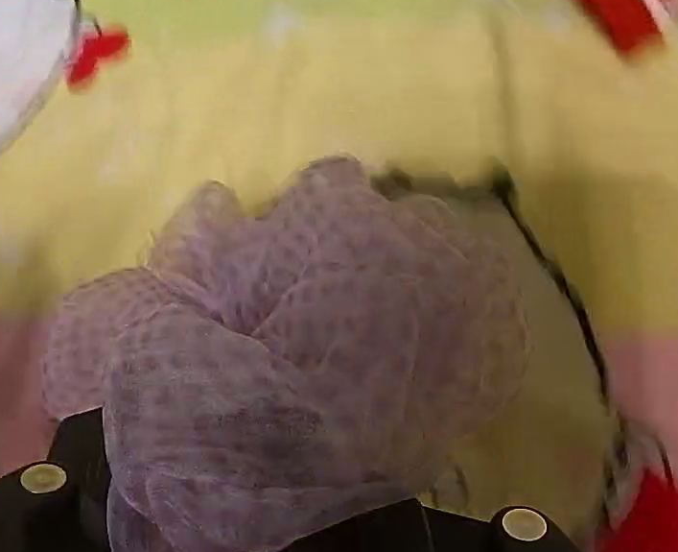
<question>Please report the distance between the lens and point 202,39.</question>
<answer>roughly 0.229 m</answer>
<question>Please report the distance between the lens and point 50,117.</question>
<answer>roughly 0.227 m</answer>
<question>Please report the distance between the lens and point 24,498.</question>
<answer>roughly 0.070 m</answer>
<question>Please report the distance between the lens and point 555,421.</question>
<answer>roughly 0.150 m</answer>
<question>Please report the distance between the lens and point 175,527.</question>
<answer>roughly 0.074 m</answer>
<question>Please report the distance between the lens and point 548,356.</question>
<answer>roughly 0.158 m</answer>
